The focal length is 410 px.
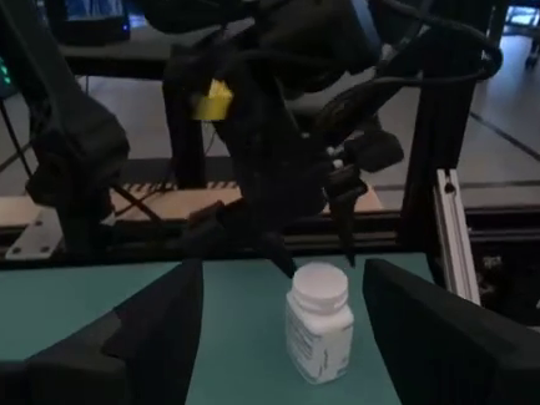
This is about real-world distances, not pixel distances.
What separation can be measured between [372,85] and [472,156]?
2.722 metres

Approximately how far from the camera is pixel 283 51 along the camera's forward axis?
26.1 centimetres

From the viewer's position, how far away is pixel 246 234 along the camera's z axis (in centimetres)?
32.4

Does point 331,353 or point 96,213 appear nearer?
point 331,353

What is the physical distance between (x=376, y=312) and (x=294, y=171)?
0.168m

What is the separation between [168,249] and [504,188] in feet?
7.952

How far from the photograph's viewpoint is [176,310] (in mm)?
79

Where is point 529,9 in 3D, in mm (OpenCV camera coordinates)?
(2816, -2105, 4545)

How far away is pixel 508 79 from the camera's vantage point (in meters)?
4.324

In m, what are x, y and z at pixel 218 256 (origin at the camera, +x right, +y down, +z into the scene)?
(-0.056, 0.058, 0.438)

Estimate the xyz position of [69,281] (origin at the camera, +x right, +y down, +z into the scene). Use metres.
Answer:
(-0.208, 0.081, 0.404)

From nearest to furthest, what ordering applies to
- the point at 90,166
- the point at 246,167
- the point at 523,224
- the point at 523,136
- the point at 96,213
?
the point at 246,167 → the point at 90,166 → the point at 96,213 → the point at 523,224 → the point at 523,136

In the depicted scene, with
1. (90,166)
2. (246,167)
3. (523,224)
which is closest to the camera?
(246,167)

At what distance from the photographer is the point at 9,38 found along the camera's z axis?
1.083ft

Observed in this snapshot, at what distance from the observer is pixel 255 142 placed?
282mm

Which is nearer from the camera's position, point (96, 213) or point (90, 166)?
point (90, 166)

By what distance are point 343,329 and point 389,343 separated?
0.679ft

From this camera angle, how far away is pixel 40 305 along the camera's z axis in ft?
1.226

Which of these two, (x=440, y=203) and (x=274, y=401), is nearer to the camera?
(x=274, y=401)

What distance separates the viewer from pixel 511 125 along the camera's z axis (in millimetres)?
3229

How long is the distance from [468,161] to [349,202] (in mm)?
2697

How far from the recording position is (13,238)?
1.479 ft
